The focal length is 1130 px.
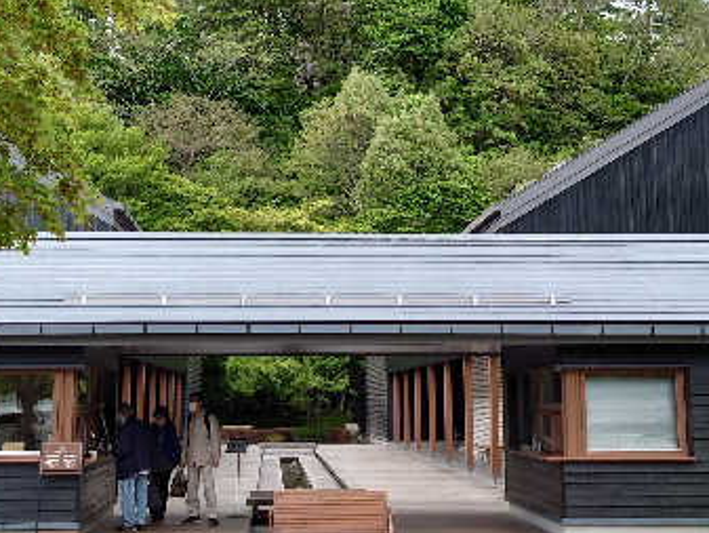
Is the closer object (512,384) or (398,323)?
(398,323)

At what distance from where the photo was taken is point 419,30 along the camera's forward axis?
152 feet

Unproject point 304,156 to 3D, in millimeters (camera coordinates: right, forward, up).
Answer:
(-1810, 39870, 3896)

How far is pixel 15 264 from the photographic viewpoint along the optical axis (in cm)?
1535

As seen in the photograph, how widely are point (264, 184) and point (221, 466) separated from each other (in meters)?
14.0

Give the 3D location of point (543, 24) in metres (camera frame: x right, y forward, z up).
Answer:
(7.77, 46.46, 9.98)

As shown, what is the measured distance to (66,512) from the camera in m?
13.9

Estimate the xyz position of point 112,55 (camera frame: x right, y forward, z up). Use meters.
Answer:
(-9.54, 43.75, 8.29)

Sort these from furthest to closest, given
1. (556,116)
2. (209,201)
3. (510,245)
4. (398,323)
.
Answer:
(556,116), (209,201), (510,245), (398,323)

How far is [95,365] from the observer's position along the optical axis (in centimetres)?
1614

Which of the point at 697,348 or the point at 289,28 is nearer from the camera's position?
the point at 697,348

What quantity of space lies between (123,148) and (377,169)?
8.33m

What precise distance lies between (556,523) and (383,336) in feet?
10.9

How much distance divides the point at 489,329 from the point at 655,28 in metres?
37.7

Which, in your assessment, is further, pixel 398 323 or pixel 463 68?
pixel 463 68

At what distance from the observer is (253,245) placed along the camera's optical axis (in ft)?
54.1

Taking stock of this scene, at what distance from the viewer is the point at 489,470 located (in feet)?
77.0

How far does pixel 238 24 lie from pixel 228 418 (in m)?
16.4

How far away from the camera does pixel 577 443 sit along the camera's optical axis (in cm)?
1457

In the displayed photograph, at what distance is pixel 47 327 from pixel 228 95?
32.7 m

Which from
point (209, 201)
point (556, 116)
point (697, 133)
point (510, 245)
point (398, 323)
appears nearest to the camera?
point (398, 323)

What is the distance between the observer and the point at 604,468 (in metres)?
14.6

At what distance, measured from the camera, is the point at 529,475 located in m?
16.5
